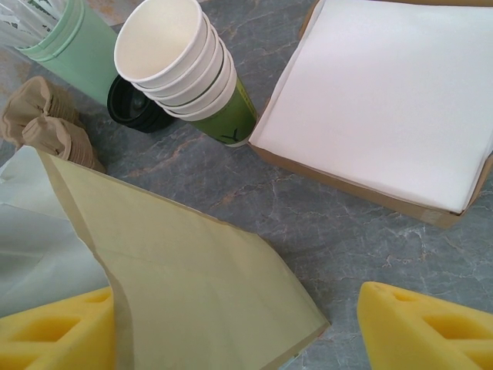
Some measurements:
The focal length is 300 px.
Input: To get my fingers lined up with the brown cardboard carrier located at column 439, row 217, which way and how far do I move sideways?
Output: 6.4 in right.
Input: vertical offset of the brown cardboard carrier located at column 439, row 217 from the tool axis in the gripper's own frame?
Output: It's 2.6 in down.
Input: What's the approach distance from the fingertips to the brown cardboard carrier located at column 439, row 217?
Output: Estimated 5.8 in.
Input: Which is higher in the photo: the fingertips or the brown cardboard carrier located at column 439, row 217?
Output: The brown cardboard carrier located at column 439, row 217 is higher in the photo.
